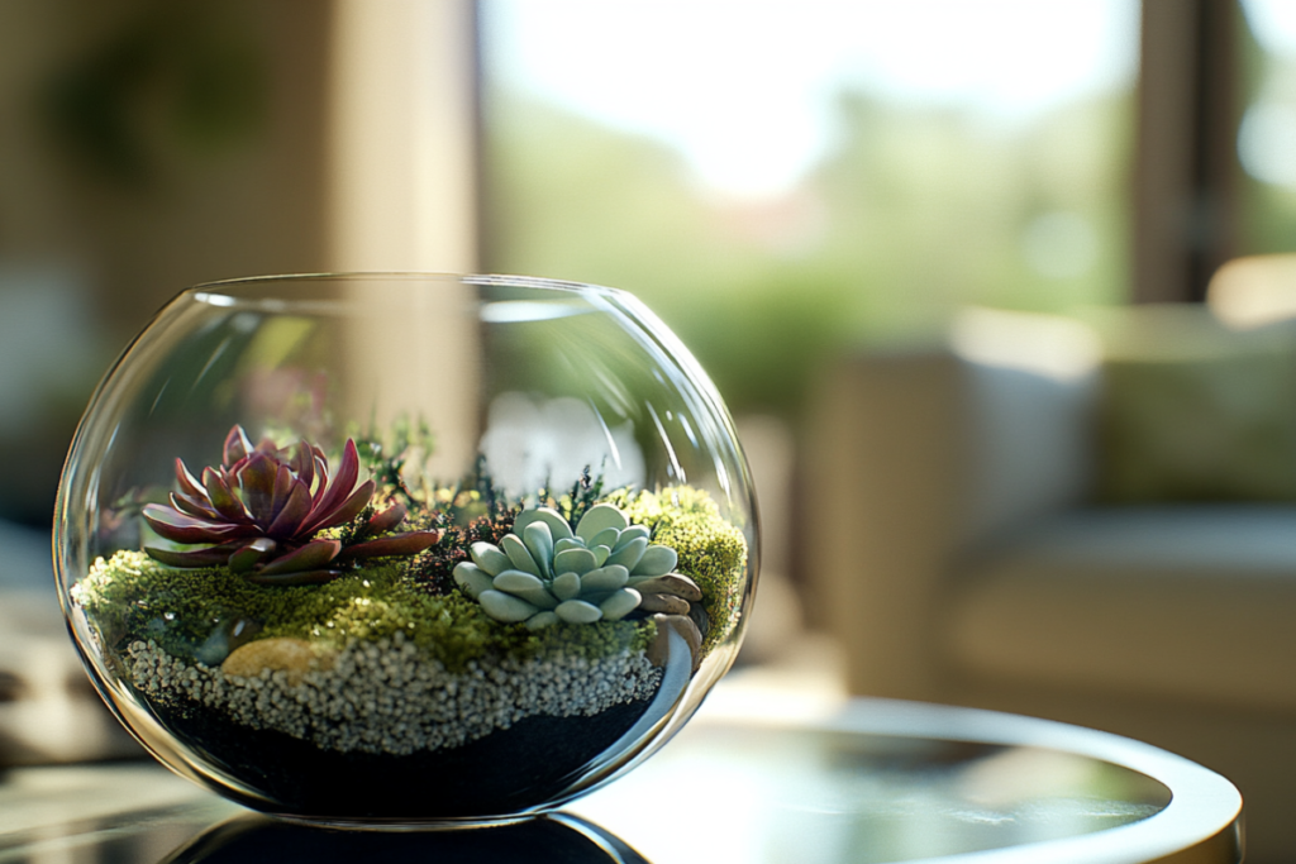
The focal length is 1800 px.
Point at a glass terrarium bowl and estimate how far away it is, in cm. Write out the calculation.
Pixel: (408, 544)
Edges: (55, 544), (754, 539)
Size in the image = √((754 - 55)² + (544 - 539)²) = 699 px
Real size ≈ 25.4 cm
Depth = focal length · real size / size in the image = 1800 · 25.4 / 699 = 65.4 cm
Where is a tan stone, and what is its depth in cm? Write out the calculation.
Pixel: (277, 658)
Edges: (220, 664), (333, 655)
Size in the image = √((333 - 220)² + (664 - 655)²) = 113 px
Real size ≈ 3.9 cm
Depth = focal length · real size / size in the image = 1800 · 3.9 / 113 = 62.1 cm
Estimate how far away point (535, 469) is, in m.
0.654
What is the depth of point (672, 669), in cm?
66.0
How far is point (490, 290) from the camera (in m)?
0.667
